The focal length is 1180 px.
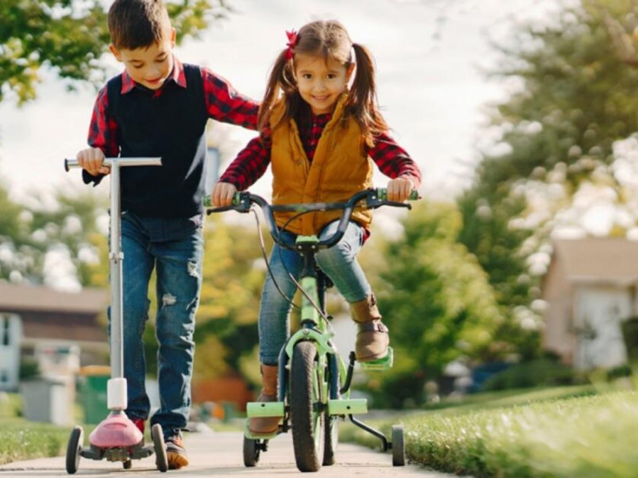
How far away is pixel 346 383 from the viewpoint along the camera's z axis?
545 centimetres

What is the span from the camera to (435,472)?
200 inches

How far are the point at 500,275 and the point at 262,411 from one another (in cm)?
4716

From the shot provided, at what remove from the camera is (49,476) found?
5.11 metres

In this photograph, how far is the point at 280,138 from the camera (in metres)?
5.34

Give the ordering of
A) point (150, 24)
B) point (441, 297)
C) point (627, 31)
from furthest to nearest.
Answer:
point (441, 297) > point (627, 31) > point (150, 24)

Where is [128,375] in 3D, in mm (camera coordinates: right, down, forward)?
(-914, 655, 5646)

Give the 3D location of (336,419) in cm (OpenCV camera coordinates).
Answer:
(8, 83, 541)

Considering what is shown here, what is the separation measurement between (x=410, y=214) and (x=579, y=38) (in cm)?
1236

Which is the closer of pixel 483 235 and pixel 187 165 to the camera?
pixel 187 165

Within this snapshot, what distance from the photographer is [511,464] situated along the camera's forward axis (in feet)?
12.9

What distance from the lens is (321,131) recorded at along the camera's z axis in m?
5.33

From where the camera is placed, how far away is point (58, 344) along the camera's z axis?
6439 cm

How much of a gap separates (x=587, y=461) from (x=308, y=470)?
1825mm

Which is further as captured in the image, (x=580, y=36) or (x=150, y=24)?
(x=580, y=36)

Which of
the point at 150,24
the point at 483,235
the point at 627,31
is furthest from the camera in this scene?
the point at 483,235

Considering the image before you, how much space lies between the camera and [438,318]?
38657 millimetres

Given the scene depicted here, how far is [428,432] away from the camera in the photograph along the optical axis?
225 inches

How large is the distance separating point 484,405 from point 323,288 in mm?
10586

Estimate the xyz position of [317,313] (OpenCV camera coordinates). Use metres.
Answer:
(-0.01, 0.32, 5.11)

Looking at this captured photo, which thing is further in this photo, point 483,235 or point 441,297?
point 483,235

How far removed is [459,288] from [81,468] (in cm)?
3419

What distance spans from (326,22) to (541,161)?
2729 centimetres
